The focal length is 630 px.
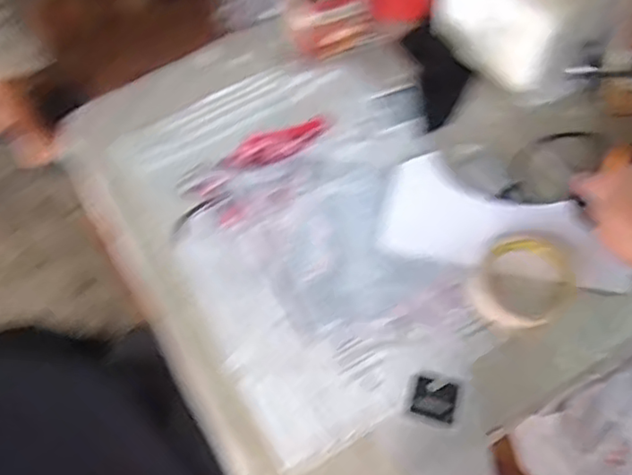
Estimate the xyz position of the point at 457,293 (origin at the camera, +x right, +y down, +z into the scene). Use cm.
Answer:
(14.4, 5.7, 64.3)

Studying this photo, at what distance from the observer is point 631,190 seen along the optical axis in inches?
21.72

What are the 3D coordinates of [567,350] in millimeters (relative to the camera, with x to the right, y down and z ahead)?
(243, 109, 612)

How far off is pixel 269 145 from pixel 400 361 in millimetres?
306

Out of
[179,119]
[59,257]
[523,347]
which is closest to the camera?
[523,347]

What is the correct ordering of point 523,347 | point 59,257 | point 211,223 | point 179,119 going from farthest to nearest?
point 59,257, point 179,119, point 211,223, point 523,347

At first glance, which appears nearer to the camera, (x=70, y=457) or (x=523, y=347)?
(x=523, y=347)

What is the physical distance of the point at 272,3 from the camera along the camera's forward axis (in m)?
1.50

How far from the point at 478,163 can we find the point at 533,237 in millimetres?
126

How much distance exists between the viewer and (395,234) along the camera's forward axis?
688 millimetres

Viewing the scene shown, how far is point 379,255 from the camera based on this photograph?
0.68 meters

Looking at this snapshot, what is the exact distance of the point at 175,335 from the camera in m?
0.64

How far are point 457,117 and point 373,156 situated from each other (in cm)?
11.1

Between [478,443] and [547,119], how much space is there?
40.5 cm

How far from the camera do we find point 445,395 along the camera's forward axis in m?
0.60

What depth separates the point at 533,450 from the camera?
3.634ft

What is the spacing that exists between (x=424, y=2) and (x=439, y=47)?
67 millimetres

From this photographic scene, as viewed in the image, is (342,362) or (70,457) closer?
(342,362)

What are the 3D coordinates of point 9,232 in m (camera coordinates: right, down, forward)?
(-0.820, -0.013, 1.697)

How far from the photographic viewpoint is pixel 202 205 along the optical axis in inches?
28.16

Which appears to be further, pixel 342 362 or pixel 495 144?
pixel 495 144

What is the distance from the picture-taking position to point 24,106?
1466mm

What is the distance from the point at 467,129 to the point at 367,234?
18.4 cm
